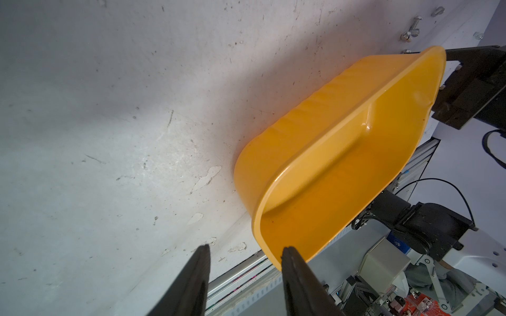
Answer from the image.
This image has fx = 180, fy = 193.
Input: Does the hand's line of travel pass the yellow storage box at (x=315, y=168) at a distance of 4.4 cm or less? (yes/no)
Output: no
Input: How far past the fingertips, in the pointing direction, is the yellow storage box (centimeters)? Leave out the unit.
Output: 16
